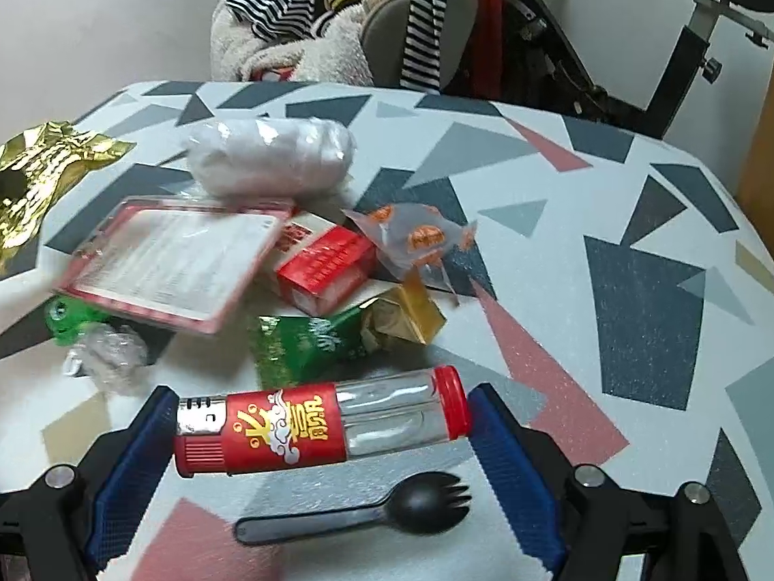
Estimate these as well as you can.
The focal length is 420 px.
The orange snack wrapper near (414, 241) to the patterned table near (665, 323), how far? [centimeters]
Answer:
18.2
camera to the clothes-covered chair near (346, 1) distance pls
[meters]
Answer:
0.659
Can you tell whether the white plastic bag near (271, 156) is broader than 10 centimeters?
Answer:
no
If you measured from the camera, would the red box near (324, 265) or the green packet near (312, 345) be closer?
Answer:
green packet
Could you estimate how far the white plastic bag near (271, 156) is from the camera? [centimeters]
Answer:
25.6
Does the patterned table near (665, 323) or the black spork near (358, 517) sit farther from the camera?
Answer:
patterned table
